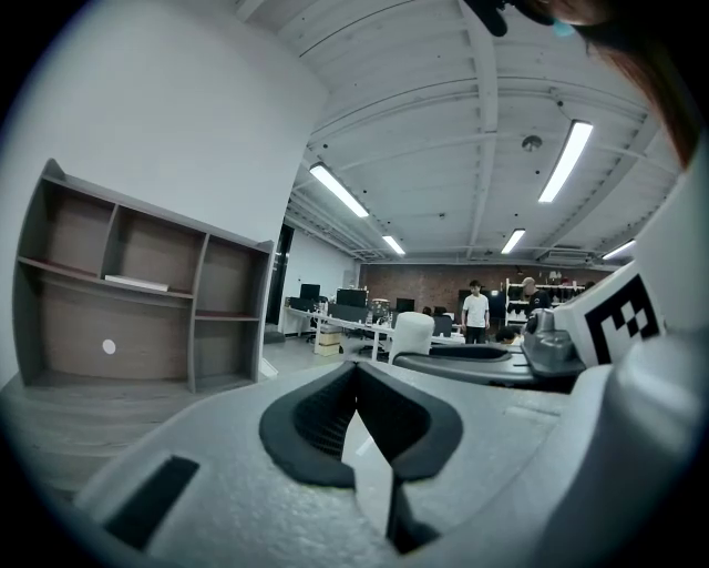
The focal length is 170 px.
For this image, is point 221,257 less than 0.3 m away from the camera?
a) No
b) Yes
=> a
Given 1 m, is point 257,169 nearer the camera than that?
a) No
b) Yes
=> b
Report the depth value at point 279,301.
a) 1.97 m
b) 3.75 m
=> b
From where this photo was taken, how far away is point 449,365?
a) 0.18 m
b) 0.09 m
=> b
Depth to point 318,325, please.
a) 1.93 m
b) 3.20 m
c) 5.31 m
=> b
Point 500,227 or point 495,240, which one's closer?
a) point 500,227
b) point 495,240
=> a
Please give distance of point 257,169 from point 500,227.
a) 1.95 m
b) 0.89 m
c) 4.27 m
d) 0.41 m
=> c
